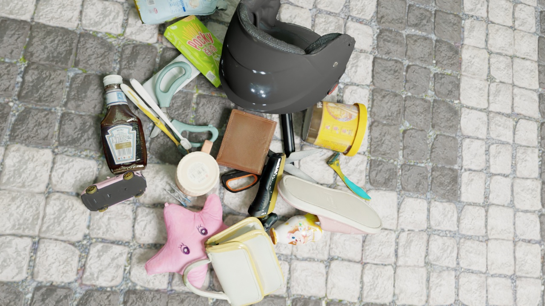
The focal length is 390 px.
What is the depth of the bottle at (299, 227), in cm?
82.2
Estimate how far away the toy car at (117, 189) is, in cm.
75.1
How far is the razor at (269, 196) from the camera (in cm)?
79.7
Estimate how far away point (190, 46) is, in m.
0.817
